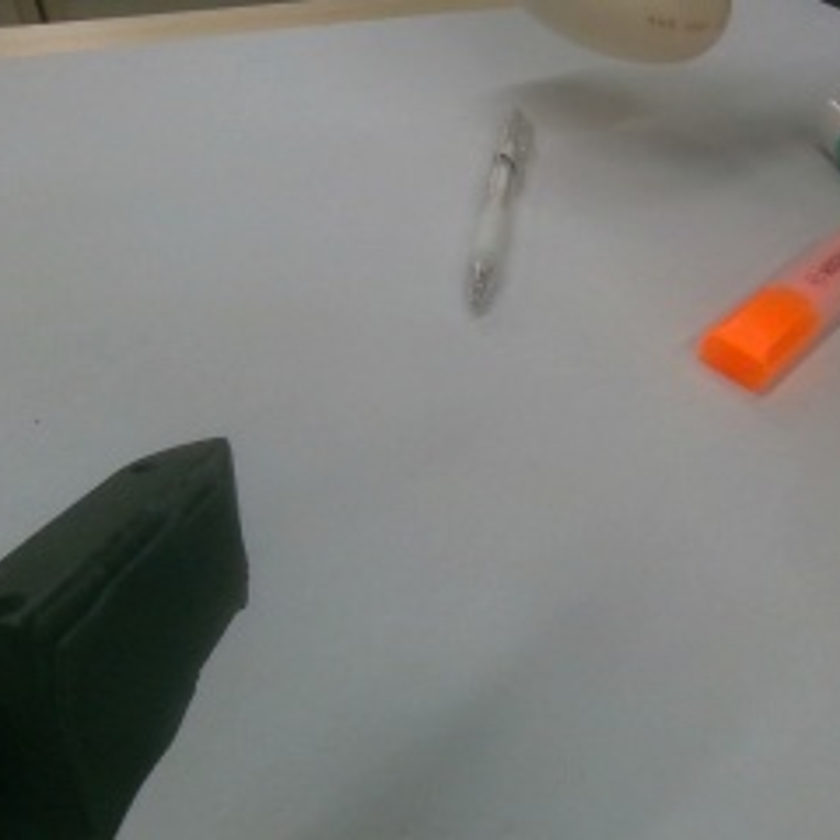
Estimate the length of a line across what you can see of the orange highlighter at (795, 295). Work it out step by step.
Physical size ≈ 2.5 cm
Edge pixels: (778, 277), (827, 331)
Apparent size = √((827 − 778)² + (331 − 277)²) = 73 px
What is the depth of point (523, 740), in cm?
15.0
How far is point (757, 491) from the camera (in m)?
0.207
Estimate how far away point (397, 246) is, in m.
0.269
